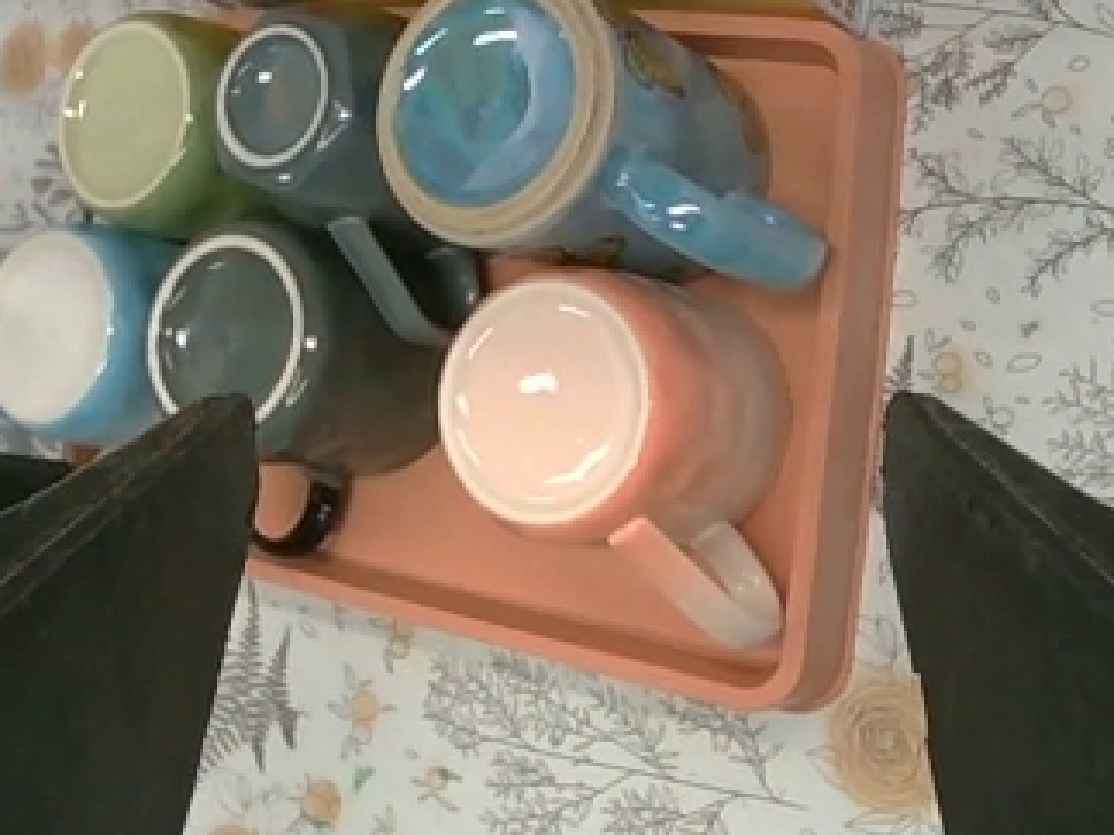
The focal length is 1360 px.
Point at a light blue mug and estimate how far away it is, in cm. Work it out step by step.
Pixel: (67, 308)
Edge pixels: (61, 443), (85, 227)
Size in the image = √((85 - 61)² + (443 - 227)²) = 217 px
Physical size ≈ 8.1 cm
Depth = focal length × physical size / size in the image = 1360 × 8.1 / 217 = 50.8 cm
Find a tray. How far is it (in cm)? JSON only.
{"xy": [419, 557], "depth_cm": 51.8}
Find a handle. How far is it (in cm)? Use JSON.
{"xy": [708, 574], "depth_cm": 40.1}
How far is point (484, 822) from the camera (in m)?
0.506
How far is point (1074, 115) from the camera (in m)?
0.439
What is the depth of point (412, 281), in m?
0.481
